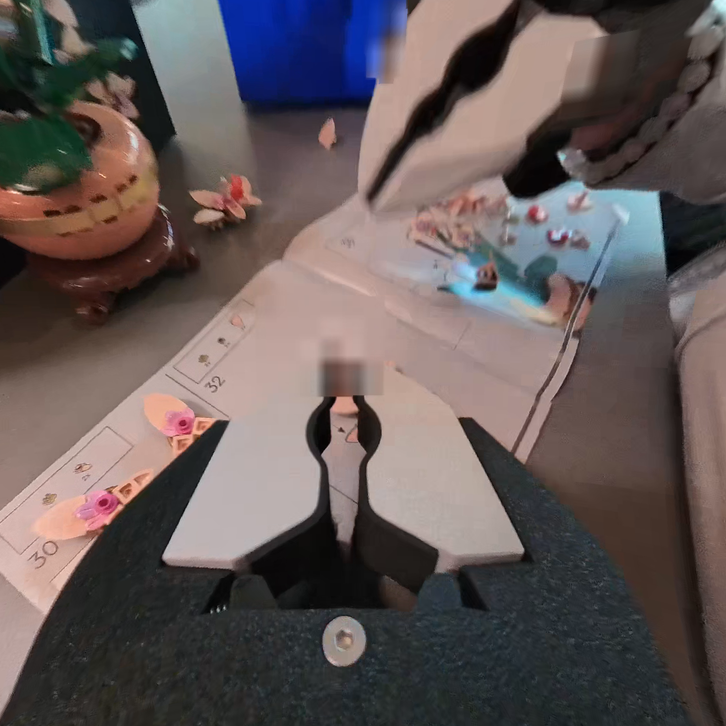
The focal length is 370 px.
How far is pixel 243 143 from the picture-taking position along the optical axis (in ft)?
1.004

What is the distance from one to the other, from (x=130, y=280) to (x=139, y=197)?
1.66 inches

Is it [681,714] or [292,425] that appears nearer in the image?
[681,714]

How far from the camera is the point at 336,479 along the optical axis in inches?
6.43

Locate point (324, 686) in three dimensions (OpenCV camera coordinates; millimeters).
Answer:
(-5, 40, 43)

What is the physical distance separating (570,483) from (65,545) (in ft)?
0.718

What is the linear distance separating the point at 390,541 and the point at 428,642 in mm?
20

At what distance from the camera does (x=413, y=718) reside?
0.133 feet

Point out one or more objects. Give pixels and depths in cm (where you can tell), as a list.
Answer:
- built potted orchid (51, 172): 12.9 cm
- open instruction booklet (381, 320)

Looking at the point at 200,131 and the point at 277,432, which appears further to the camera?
the point at 200,131

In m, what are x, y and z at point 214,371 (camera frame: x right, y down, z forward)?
(-0.077, 0.005, 0.188)

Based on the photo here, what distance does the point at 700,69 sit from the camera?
17.4 cm

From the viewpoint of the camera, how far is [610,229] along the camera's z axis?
283 mm

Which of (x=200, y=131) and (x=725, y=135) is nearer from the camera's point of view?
(x=725, y=135)

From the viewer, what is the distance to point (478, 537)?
66 mm

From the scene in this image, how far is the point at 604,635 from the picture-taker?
0.173ft

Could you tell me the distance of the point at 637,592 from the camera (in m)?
0.151

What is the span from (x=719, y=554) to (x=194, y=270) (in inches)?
11.54
